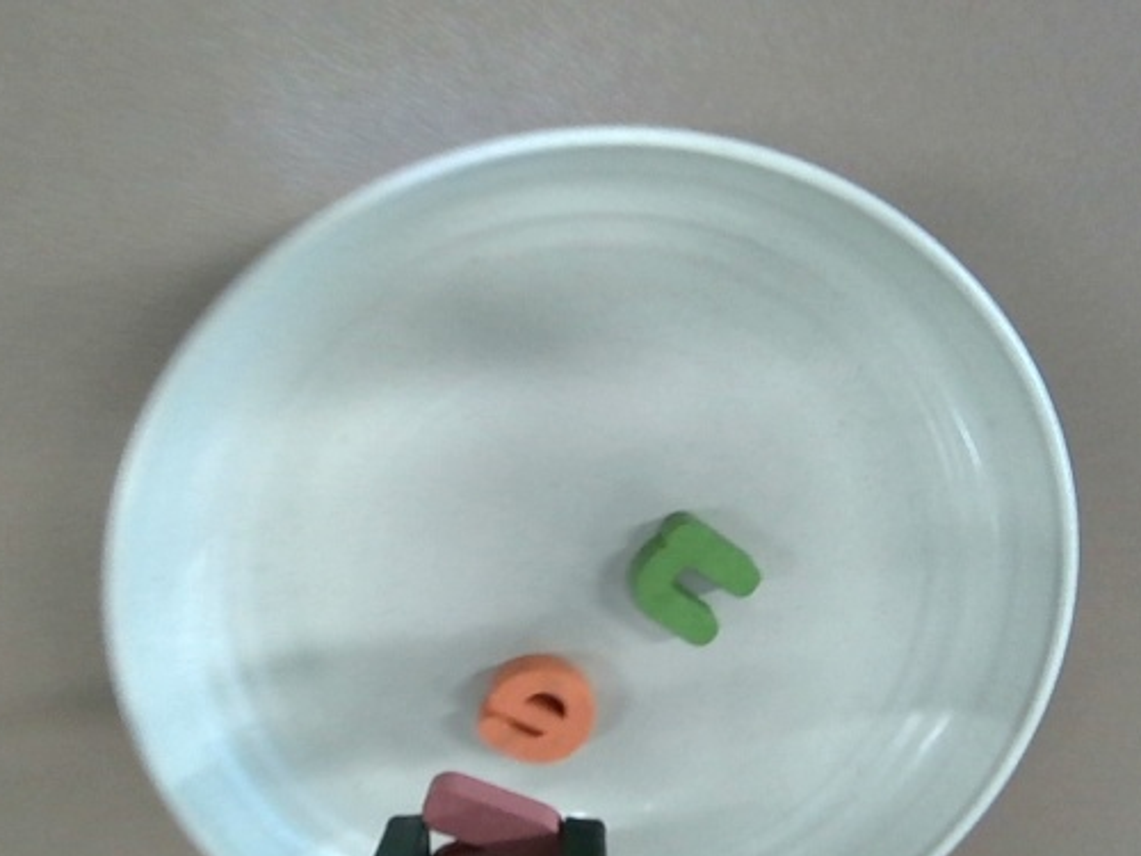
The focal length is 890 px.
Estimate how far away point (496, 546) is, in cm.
19.7
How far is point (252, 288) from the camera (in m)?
0.157
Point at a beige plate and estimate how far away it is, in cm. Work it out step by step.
Location: (279, 366)
Opposite edges: (118, 484), (1075, 588)
Span in the image = √((1075 - 118)² + (588 - 484)²) = 963 px
Actual span ≈ 19.2 cm
Depth = focal length · actual span / span in the image = 890 · 19.2 / 963 = 17.7 cm
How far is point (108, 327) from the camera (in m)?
0.179
